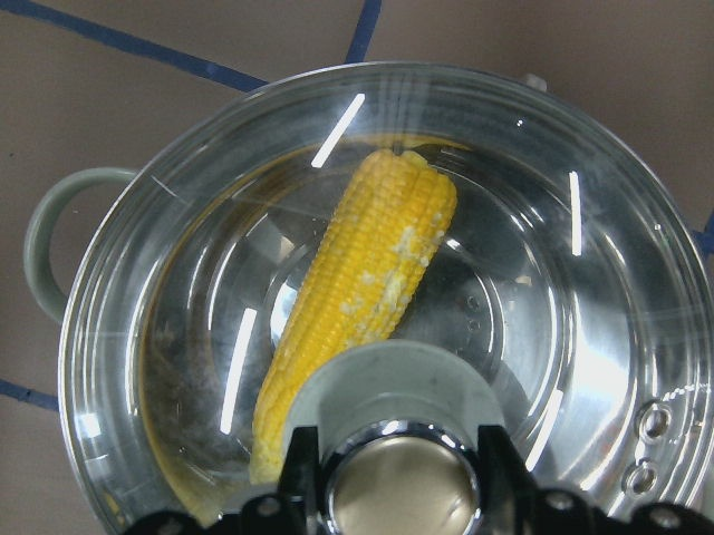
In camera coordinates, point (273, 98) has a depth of 190 mm.
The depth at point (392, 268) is 230 mm.
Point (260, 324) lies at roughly 272 mm from the camera.
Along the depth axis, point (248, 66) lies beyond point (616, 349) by 78 mm.
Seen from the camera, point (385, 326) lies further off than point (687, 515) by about 139 mm.
